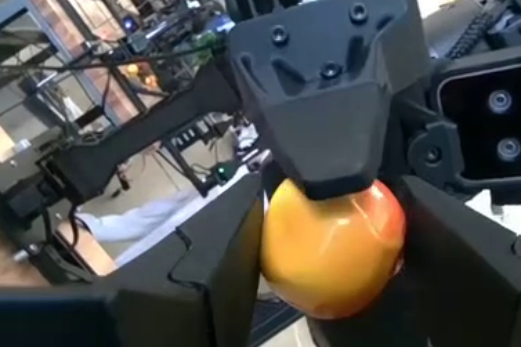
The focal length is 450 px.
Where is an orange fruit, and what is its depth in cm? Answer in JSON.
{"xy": [332, 249], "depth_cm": 8.8}
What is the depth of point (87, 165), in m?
0.599
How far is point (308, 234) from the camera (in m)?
0.090
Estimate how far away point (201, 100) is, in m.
0.562
